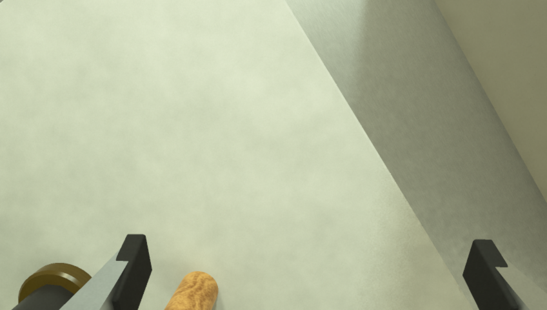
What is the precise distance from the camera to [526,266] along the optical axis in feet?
3.461

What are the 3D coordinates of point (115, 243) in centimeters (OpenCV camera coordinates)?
(-16.9, 9.5, 45.4)

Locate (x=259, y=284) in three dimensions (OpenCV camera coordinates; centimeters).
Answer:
(-1.5, 13.6, 44.7)

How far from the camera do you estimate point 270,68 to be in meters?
0.395

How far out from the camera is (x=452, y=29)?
0.938 meters

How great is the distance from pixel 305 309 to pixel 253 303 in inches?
2.17

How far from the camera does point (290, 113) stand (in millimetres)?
403

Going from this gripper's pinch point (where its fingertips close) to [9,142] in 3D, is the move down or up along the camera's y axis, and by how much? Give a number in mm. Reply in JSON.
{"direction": "up", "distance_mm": 47}

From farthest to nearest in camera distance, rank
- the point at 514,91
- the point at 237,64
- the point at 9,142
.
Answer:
the point at 514,91 > the point at 9,142 > the point at 237,64

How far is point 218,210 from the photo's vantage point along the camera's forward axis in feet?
1.421

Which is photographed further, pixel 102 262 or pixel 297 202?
pixel 102 262

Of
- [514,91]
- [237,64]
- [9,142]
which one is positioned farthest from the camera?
[514,91]

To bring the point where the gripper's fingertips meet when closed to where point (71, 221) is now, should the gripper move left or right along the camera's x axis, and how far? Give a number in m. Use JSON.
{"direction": "left", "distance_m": 0.227}

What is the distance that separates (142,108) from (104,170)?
0.080m

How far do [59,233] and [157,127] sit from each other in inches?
6.55

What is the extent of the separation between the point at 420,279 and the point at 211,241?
21.6 centimetres

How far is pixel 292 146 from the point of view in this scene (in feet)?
1.345

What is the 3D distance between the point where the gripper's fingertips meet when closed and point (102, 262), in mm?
382

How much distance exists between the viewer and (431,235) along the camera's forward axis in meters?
1.063

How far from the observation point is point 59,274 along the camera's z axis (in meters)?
0.448

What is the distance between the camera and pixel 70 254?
463 millimetres

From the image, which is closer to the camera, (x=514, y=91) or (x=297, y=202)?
(x=297, y=202)

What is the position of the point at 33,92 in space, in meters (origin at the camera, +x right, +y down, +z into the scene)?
(-0.240, -0.063, 0.425)

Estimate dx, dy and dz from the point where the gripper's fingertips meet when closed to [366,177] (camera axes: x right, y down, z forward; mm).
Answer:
(78, -12, 264)

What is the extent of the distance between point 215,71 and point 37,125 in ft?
0.638

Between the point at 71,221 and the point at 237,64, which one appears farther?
the point at 71,221

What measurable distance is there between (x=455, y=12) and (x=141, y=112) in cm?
71.4
